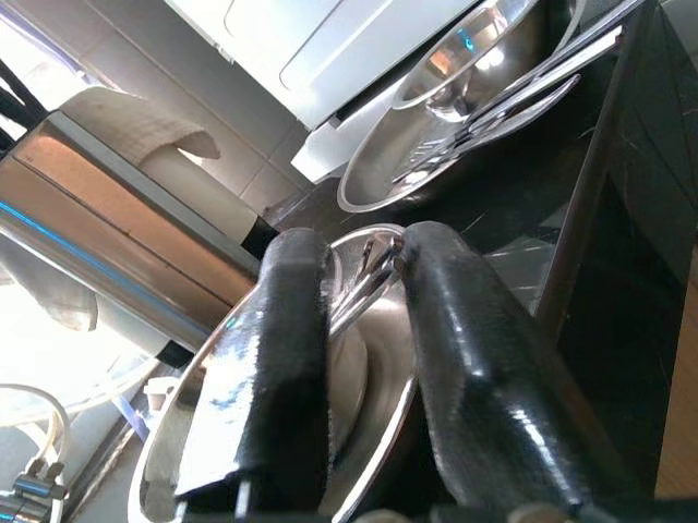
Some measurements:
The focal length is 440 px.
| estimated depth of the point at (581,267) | 172mm |
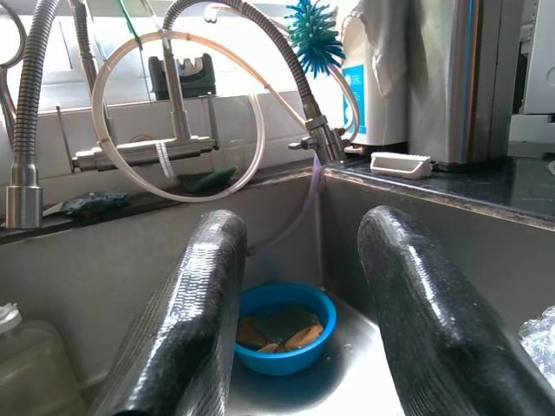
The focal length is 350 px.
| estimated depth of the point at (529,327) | 129mm |
